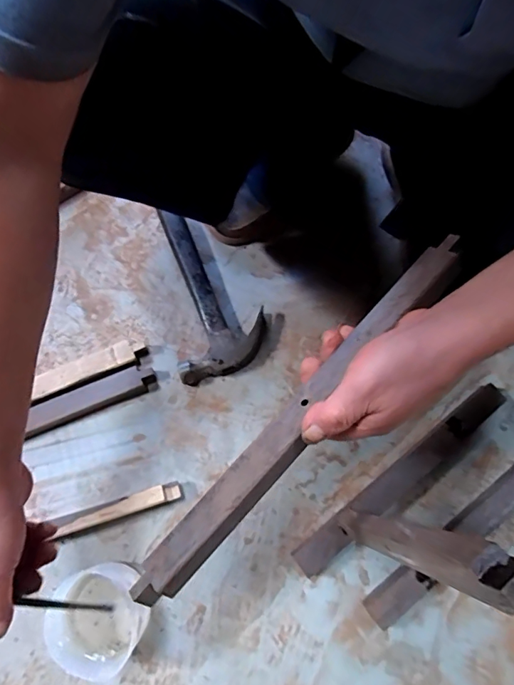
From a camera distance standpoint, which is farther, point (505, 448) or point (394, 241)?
point (394, 241)

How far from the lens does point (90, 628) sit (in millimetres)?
529

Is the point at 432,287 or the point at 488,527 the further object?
the point at 488,527

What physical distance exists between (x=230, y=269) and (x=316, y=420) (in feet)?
1.245

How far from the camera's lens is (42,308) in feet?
1.111

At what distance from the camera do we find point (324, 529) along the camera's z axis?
1.818ft

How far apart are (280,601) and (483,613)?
236 millimetres

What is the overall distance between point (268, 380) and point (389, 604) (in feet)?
0.952

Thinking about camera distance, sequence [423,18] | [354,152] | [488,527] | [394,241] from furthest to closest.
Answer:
[354,152] → [394,241] → [488,527] → [423,18]

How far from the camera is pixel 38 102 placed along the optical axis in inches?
10.16

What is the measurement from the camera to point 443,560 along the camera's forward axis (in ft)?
0.877

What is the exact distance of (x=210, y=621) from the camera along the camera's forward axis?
0.547 meters

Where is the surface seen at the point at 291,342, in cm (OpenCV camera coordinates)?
(4.6, 0.0, 63.8)

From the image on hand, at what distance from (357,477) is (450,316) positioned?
340mm

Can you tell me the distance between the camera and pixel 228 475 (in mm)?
350

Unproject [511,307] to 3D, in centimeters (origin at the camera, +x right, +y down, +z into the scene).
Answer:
(15.7, -2.2, 29.6)

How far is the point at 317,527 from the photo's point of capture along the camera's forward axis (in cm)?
57.5

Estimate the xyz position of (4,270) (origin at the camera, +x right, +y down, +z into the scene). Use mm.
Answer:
(-157, -45, 298)

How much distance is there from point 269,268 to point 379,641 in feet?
1.561

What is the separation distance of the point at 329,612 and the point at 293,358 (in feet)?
0.992

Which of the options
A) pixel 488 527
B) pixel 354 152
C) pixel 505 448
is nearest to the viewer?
pixel 488 527

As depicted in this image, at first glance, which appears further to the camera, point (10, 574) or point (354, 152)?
point (354, 152)

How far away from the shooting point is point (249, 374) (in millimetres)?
628
